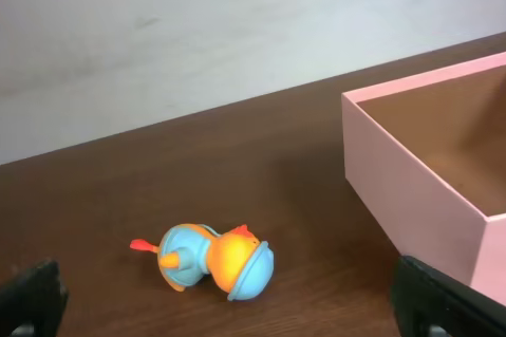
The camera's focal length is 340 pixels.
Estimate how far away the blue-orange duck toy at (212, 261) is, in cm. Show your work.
Physical span: about 9.3 cm
Edge pixels: (158, 261), (272, 263)
Apparent span = sqrt((272 - 158)^2 + (263 - 261)^2) = 114 px
Depth = focal length * physical span / apparent span = 340 * 9.3 / 114 = 27.7 cm
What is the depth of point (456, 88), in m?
0.33
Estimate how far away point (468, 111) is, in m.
0.35
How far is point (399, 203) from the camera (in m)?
0.26
